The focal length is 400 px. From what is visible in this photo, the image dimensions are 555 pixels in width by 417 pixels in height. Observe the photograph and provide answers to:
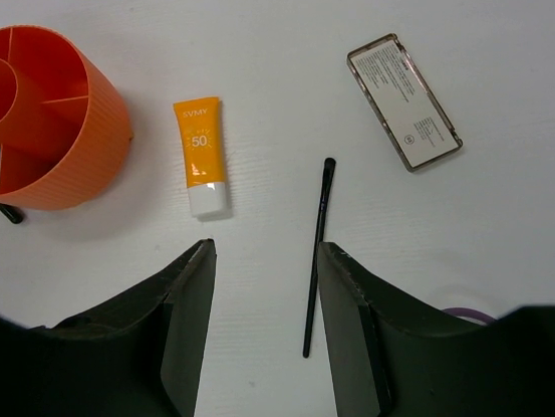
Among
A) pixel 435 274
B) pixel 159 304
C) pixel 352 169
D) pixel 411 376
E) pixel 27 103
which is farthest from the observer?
pixel 352 169

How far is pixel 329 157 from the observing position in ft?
1.211

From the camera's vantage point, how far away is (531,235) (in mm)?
341

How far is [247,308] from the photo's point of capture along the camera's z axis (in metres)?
0.352

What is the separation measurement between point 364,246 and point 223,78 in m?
0.214

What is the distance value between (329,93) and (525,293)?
0.796 ft

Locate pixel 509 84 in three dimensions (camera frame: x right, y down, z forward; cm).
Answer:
(21.4, -11.4, 36.6)

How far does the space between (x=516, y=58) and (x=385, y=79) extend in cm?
12.5

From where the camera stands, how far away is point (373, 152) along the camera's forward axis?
366 millimetres

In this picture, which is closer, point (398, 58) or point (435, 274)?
point (435, 274)

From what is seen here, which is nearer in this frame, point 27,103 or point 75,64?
point 27,103

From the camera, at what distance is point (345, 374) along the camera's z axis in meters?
0.099

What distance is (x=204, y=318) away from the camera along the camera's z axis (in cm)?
13.2

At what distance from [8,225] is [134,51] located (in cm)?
22.0

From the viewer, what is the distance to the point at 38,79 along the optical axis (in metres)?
0.341

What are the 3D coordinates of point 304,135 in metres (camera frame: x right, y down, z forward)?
(0.025, -0.070, 0.375)

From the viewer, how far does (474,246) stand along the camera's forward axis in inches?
13.52

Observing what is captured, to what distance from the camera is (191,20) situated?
1.341 ft

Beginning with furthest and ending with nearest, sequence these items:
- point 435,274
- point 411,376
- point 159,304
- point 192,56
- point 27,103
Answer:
point 192,56 > point 435,274 > point 27,103 > point 159,304 > point 411,376

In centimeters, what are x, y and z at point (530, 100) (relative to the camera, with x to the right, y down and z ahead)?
(23.0, -9.8, 36.1)

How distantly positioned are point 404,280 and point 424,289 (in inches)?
0.67

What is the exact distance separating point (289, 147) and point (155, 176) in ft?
0.439

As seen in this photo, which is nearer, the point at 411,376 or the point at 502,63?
the point at 411,376
